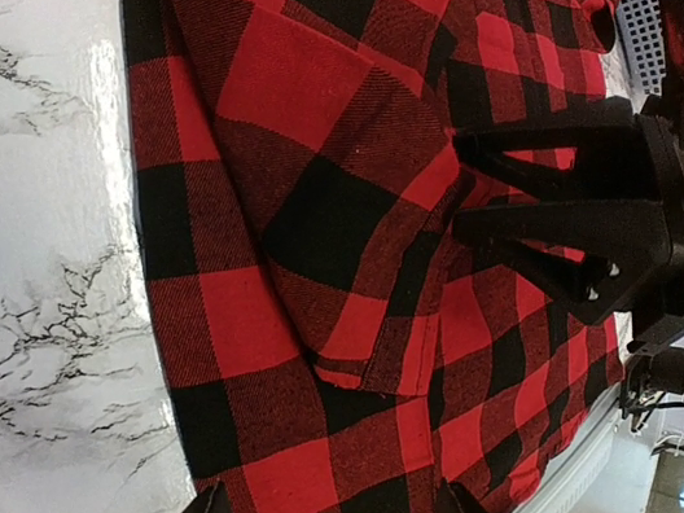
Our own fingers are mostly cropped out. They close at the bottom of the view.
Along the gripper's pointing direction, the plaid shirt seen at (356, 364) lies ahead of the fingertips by 80 mm.
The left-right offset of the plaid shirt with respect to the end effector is 10 mm to the right.
